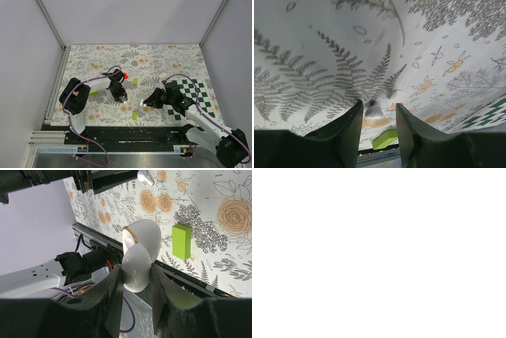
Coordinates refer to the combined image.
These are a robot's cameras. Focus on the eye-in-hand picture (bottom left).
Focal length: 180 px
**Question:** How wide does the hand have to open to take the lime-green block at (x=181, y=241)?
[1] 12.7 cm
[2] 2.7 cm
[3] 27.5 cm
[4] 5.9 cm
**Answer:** [2]

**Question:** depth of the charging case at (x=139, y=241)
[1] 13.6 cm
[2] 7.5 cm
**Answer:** [1]

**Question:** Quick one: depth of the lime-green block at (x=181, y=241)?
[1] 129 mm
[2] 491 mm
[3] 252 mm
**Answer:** [3]

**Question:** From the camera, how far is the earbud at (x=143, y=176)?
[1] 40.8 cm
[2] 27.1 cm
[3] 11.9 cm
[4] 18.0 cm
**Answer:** [2]

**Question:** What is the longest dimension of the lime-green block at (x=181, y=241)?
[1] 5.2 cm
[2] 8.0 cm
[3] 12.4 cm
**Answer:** [1]

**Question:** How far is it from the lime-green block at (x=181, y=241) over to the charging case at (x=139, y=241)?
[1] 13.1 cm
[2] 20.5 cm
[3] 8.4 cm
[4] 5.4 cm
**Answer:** [1]

